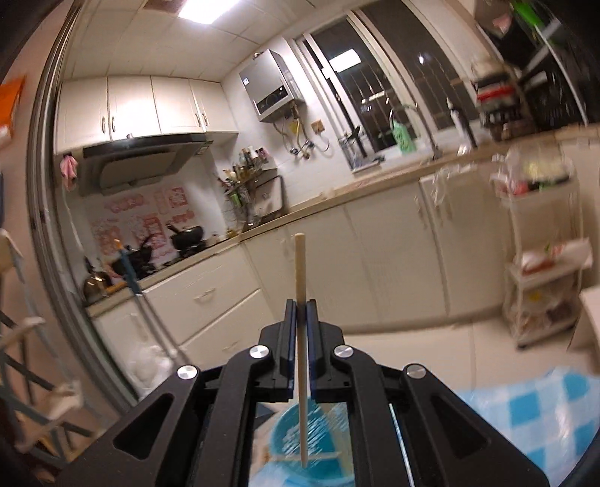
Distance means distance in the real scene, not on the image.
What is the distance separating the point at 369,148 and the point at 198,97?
1501 millimetres

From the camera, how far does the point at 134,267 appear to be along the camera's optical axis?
39.97 inches

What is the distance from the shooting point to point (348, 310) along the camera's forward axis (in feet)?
4.136

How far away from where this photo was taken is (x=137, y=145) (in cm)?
101.6

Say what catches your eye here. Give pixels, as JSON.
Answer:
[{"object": "holder", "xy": [311, 446]}, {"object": "white shelf trolley", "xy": [545, 278]}]

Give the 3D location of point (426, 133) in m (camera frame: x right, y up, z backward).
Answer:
(0.808, 0.759, -1.189)

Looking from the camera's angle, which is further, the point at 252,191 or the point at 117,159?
the point at 252,191

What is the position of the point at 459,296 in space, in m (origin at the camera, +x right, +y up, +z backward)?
(0.734, -0.211, -0.880)

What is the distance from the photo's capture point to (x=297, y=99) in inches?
54.22

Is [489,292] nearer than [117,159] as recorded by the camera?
Yes

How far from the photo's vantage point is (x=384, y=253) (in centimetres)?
103.4

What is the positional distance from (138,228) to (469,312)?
213.8cm

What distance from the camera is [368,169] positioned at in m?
1.454

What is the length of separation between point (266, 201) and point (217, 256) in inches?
27.02

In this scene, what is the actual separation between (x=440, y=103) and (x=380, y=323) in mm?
1466

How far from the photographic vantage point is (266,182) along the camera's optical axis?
181.9cm

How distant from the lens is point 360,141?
1499mm

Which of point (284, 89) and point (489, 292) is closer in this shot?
point (489, 292)
